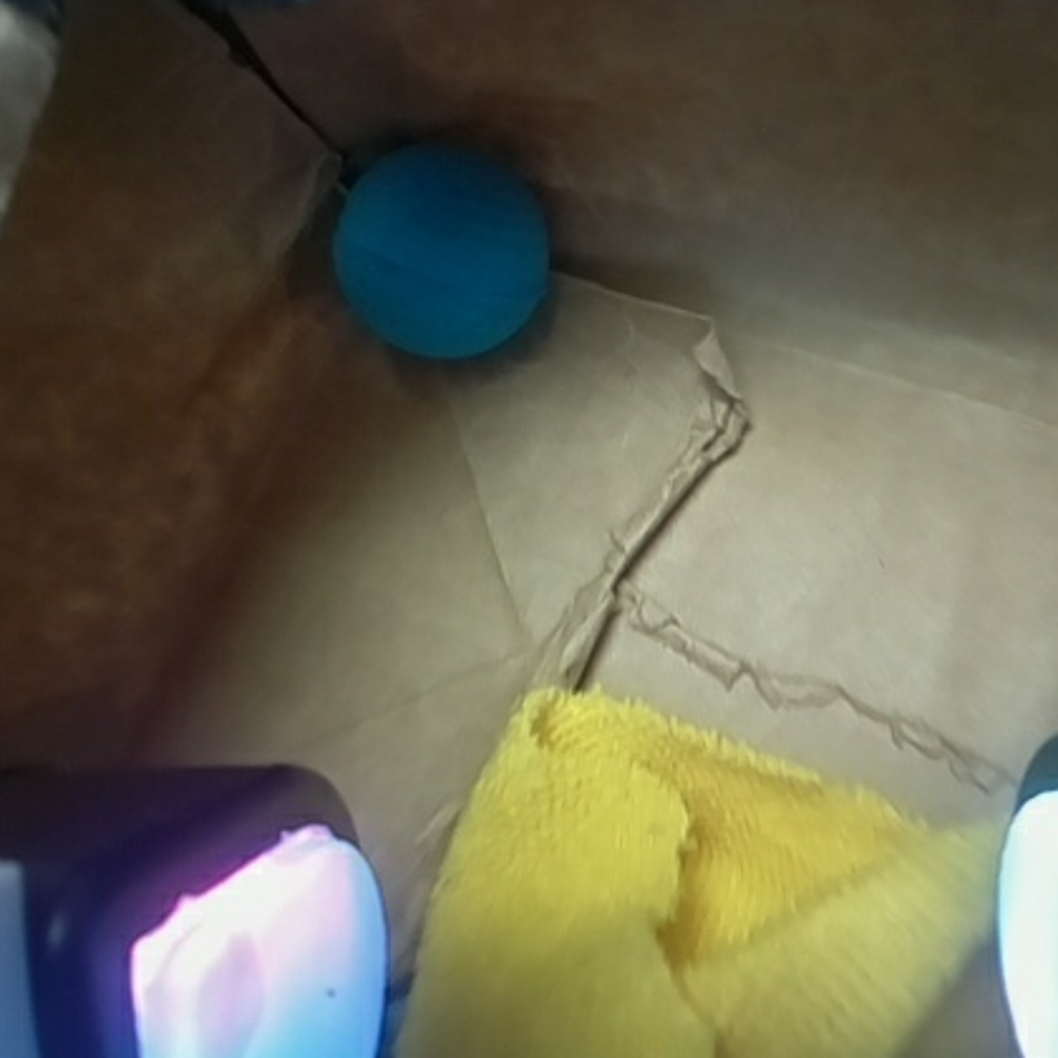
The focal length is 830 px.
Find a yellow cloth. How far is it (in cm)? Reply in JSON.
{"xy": [686, 913], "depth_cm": 9.8}
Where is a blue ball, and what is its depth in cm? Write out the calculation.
Position in the image: (444, 253)
Edge pixels: (331, 253), (550, 253)
Apparent size = 550 - 331 = 219 px
Real size ≈ 4.1 cm
Distance from the camera = focal length × real size / apparent size = 830 × 4.1 / 219 = 15.5 cm
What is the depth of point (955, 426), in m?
0.150
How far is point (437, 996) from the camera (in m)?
0.106
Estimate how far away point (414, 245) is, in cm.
14.8
